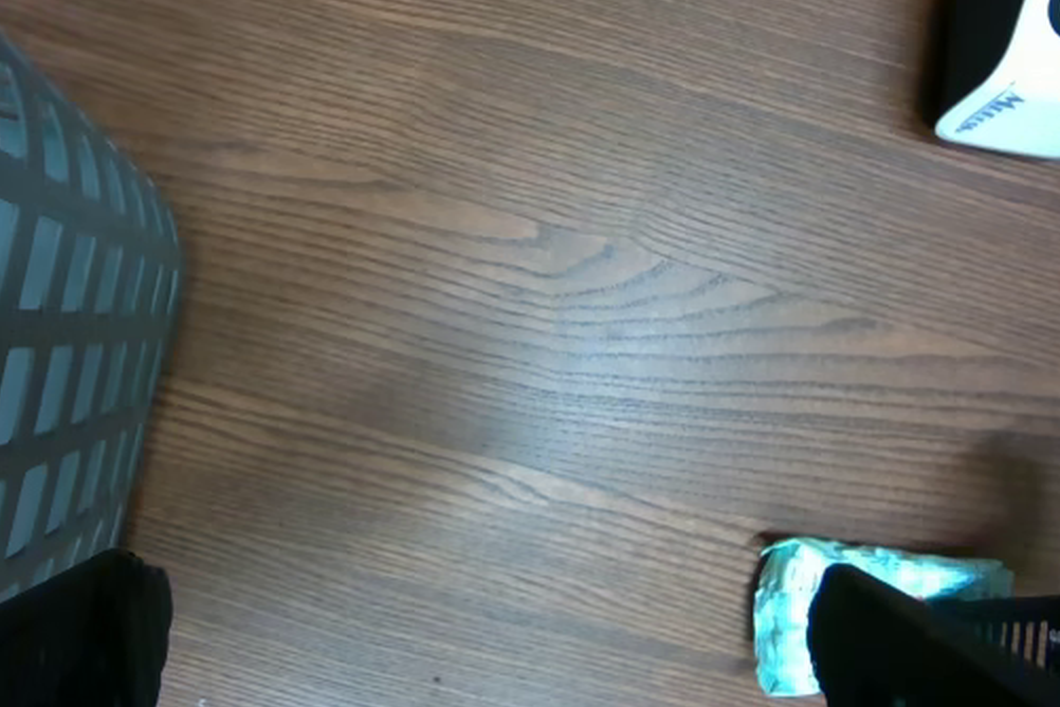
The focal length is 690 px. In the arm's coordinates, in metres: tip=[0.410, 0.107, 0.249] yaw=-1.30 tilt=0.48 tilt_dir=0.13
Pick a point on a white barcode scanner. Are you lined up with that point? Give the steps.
White barcode scanner: at (1054, 26)
Where the gripper would land: (445, 425)
Offset right in the picture ≈ 0.261 m
Offset up in the picture ≈ 0.182 m
Picture right, in the arm's axes = (cos(yaw), sin(yaw)) = (cos(-1.30), sin(-1.30)) = (0.267, -0.964)
Picture up, in the arm's axes = (-sin(yaw), cos(yaw)) = (0.964, 0.267)
Move = offset right × picture right + offset up × picture up = 0.261 × (0.267, -0.964) + 0.182 × (0.964, 0.267) = (0.245, -0.203) m
Target = tip + move = (0.410, 0.107) + (0.245, -0.203) = (0.655, -0.096) m
Distance to move = √(0.245² + (-0.203)²) = 0.318 m
Lined up (within 0.02 m)? 0.318 ≥ 0.02, so no
